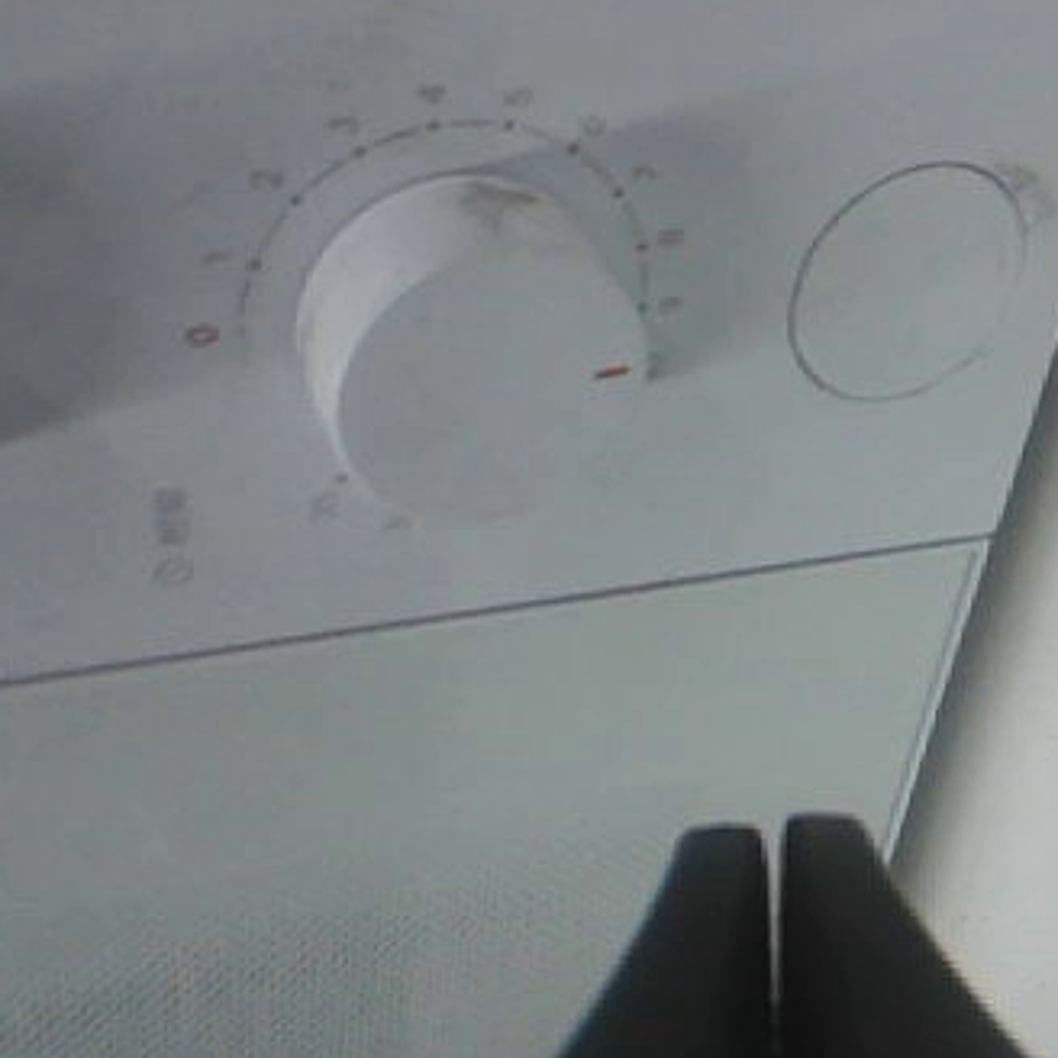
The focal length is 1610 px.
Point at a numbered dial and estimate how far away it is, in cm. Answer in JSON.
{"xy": [472, 353], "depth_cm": 17.3}
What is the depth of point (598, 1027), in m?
0.087
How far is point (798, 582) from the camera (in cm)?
23.8
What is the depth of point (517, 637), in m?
0.223
